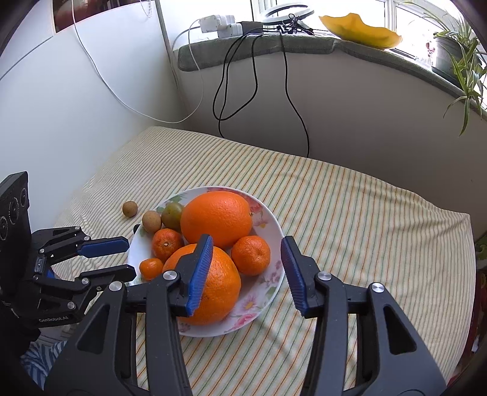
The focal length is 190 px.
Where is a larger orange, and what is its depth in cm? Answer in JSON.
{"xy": [220, 215], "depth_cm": 16.8}
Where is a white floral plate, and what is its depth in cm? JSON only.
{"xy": [259, 290], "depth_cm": 15.6}
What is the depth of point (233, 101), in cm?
43.0
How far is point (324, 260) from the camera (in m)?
0.19
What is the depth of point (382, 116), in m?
0.28
